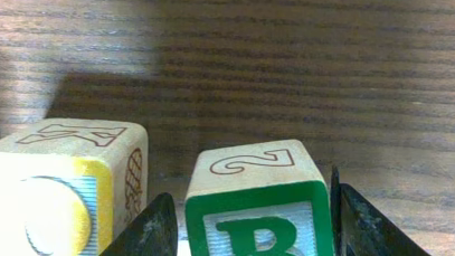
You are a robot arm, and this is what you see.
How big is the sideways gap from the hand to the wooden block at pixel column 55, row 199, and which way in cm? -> 3.9 cm left
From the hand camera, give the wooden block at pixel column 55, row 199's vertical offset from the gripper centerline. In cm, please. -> 2.0 cm up
